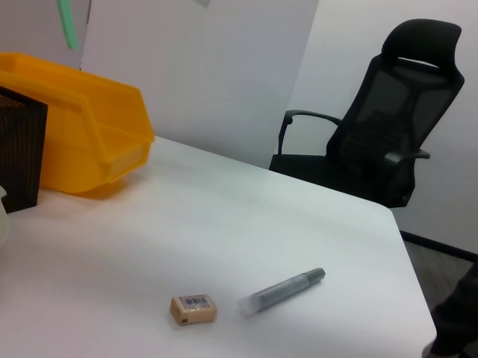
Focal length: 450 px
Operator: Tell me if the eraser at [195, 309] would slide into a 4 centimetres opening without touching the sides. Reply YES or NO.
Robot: YES.
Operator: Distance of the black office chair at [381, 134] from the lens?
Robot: Estimated at 218.7 centimetres.
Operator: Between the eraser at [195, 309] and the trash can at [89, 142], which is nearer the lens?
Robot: The eraser is nearer the lens.
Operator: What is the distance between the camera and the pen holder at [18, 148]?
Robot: It's 43.4 centimetres away.
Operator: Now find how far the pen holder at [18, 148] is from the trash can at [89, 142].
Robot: 7.6 centimetres
